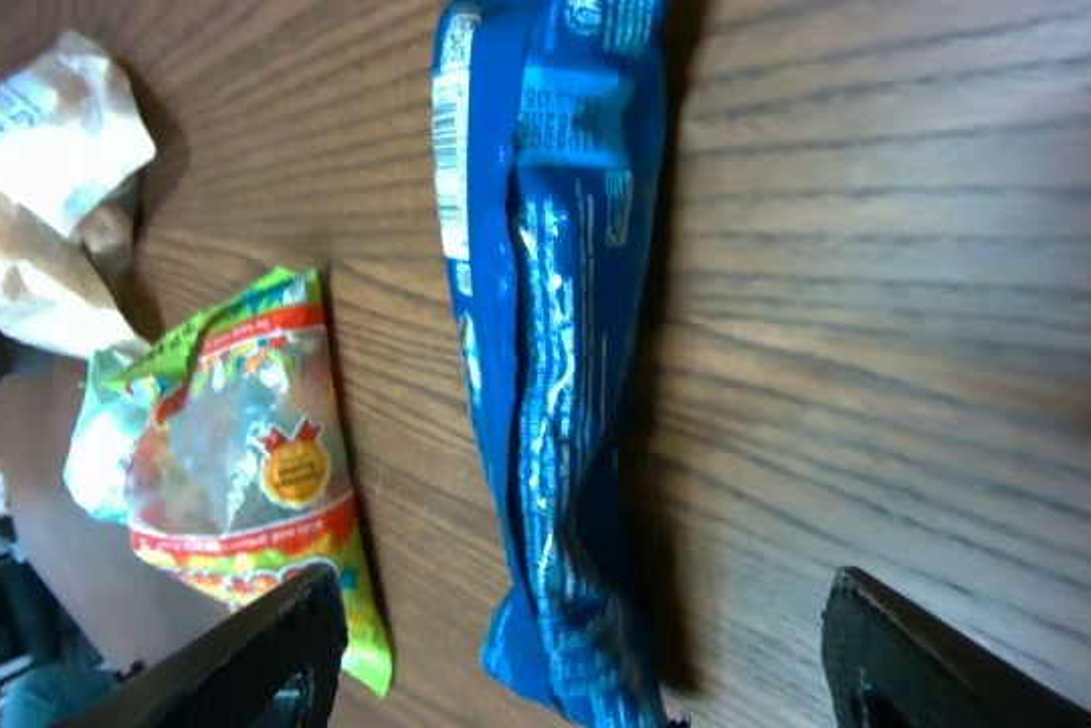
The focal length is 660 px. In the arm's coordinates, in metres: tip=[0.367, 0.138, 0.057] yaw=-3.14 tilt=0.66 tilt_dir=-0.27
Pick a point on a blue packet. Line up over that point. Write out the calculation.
Blue packet: pixel (548, 63)
Where the gripper would land: (757, 456)
Gap right in the image ≈ -0.031 m
Gap up in the image ≈ 0.079 m
Image right, in the arm's axes = (cos(yaw), sin(yaw)) = (cos(-3.14), sin(-3.14)) = (-1.000, -0.002)
Image up, in the arm's axes = (-sin(yaw), cos(yaw)) = (0.002, -1.000)
Move = gap right × image right + gap up × image up = -0.031 × (-1.000, -0.002) + 0.079 × (0.002, -1.000) = (0.031, -0.079) m
Target = tip + move = (0.367, 0.138) + (0.031, -0.079) = (0.398, 0.059) m
Distance to move = √(0.031² + (-0.079)²) = 0.085 m
Lined up before the move (within 0.02 m)? 0.085 ≥ 0.02, so no
